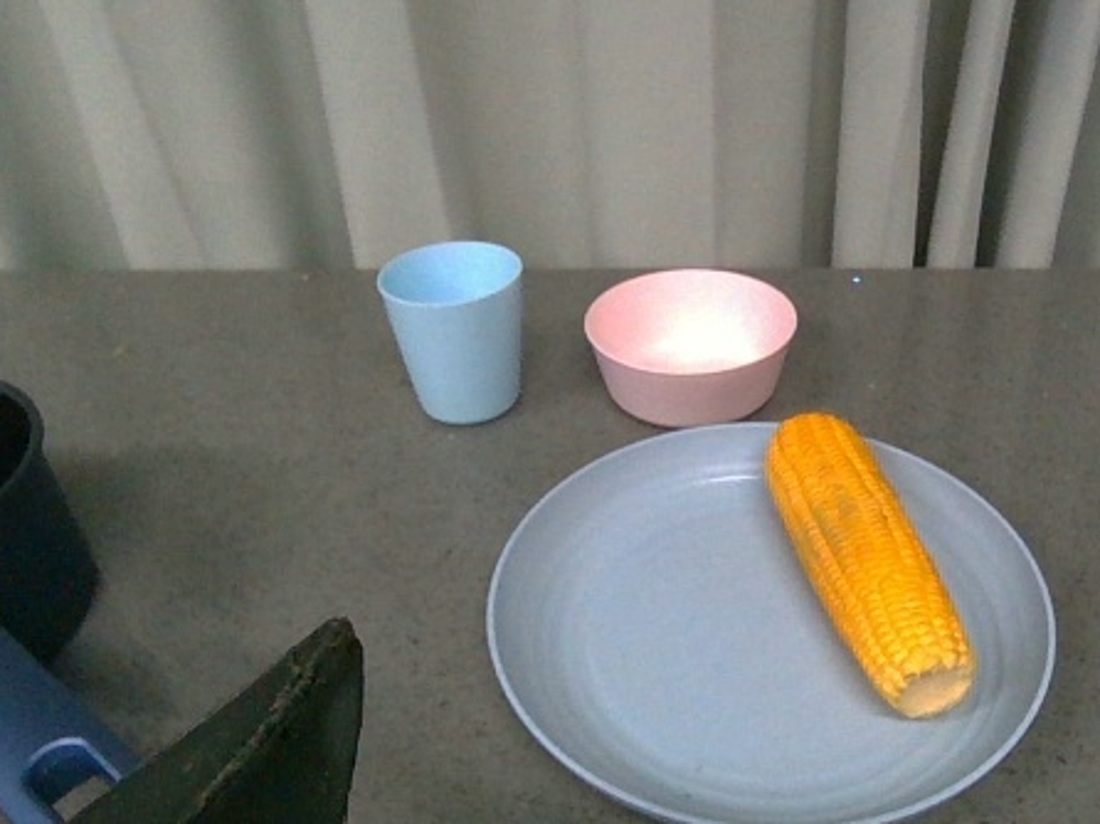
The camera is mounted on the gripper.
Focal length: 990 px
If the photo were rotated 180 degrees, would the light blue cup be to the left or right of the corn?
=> right
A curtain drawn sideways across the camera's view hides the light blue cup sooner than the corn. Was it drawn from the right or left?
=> left
